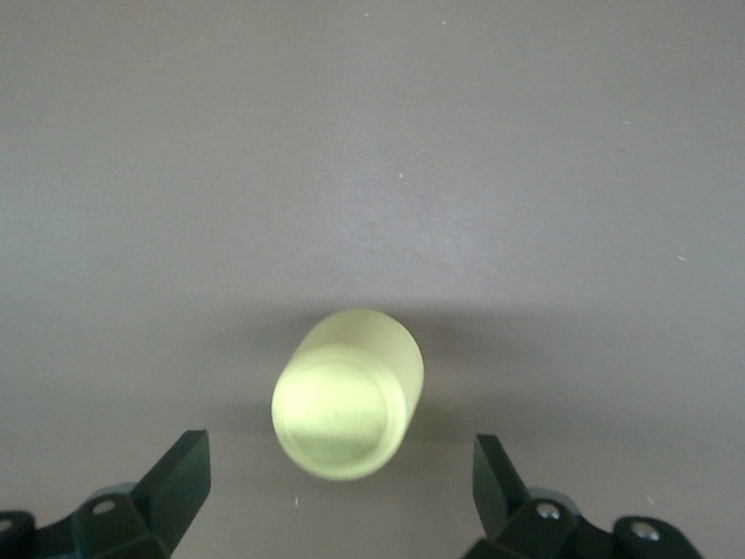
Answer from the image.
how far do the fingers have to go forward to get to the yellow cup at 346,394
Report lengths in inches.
0.7
